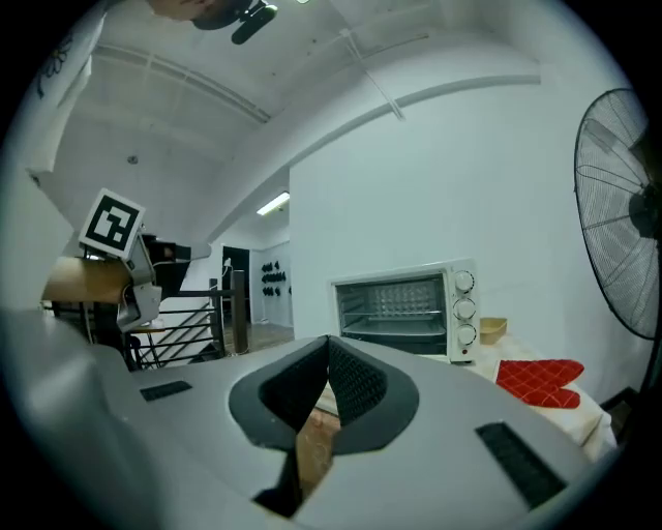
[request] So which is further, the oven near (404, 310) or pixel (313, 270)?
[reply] Pixel (313, 270)
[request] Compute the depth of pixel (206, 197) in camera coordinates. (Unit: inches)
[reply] ~115.8 inches
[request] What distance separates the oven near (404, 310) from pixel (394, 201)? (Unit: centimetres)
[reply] ~55.7 centimetres
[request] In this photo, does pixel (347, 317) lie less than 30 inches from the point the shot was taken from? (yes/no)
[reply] Yes
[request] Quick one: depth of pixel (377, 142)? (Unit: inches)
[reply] ~33.3 inches
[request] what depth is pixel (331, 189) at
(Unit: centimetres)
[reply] ~101.5 centimetres
